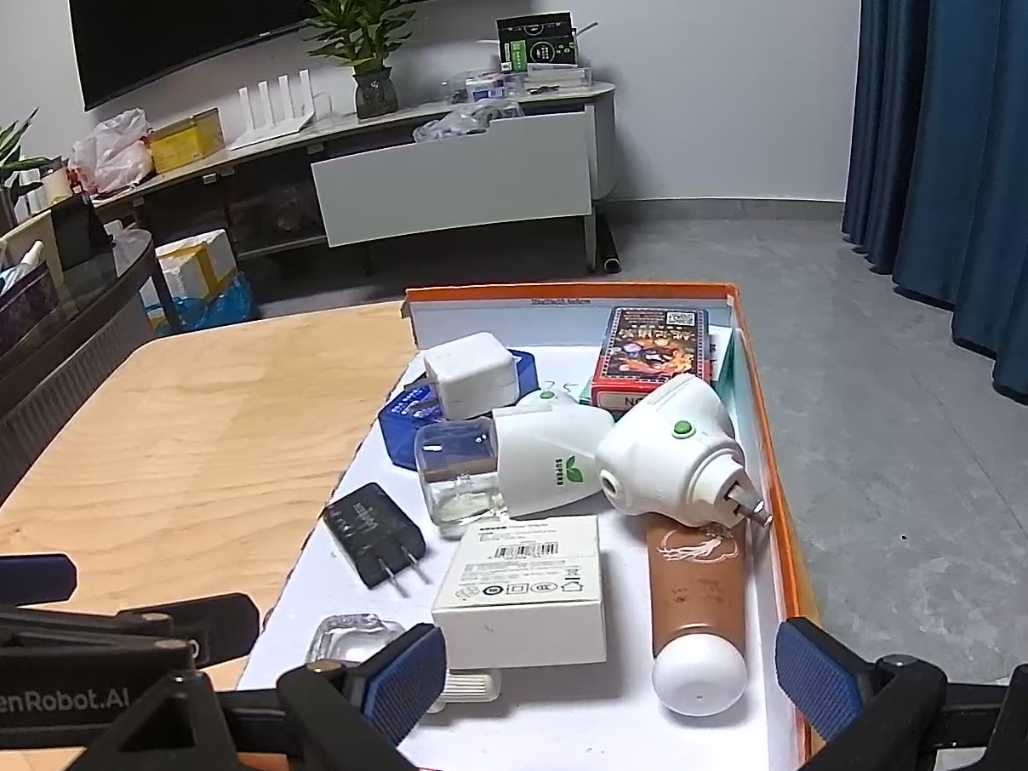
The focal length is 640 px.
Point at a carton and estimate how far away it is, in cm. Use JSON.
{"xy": [524, 602], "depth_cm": 21.0}
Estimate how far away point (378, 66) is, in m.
1.231
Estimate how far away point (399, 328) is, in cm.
48.8
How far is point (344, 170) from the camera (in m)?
1.171
